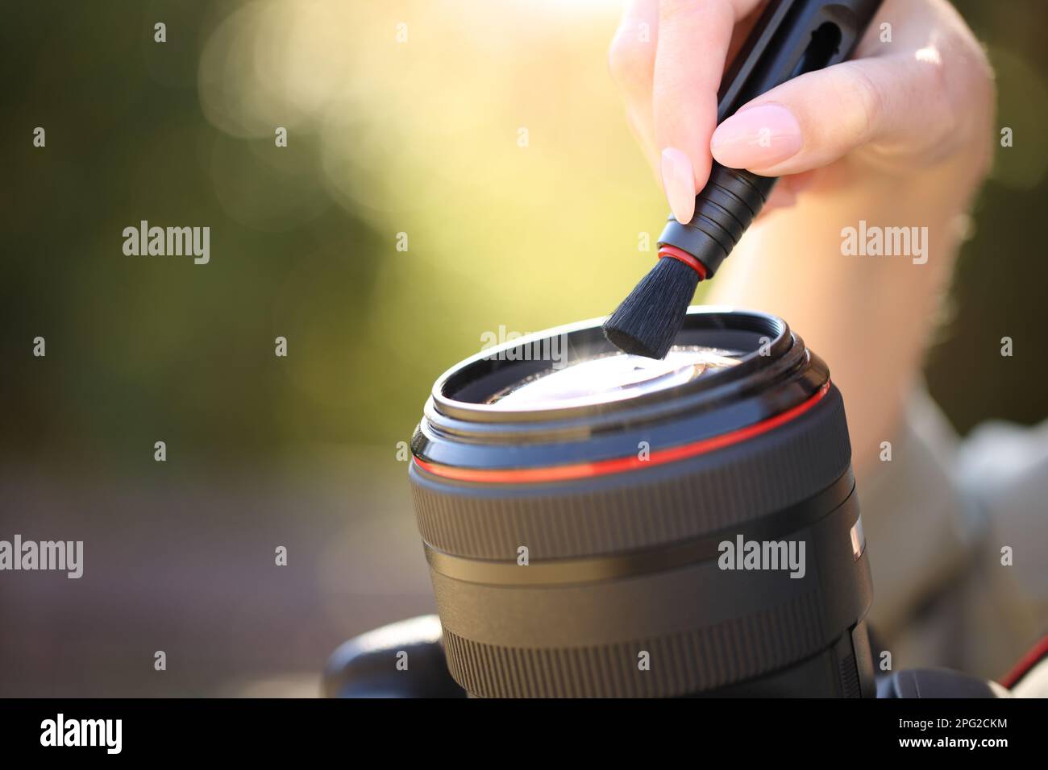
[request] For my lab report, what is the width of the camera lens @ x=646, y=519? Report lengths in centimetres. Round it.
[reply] 9
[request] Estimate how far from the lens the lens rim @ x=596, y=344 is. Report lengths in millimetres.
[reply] 373
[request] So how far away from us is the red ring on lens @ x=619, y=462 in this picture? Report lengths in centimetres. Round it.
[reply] 30
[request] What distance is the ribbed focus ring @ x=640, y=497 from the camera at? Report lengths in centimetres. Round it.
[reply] 30
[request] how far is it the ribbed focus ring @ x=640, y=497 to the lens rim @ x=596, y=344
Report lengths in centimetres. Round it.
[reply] 8
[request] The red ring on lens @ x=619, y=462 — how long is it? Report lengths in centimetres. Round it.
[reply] 8
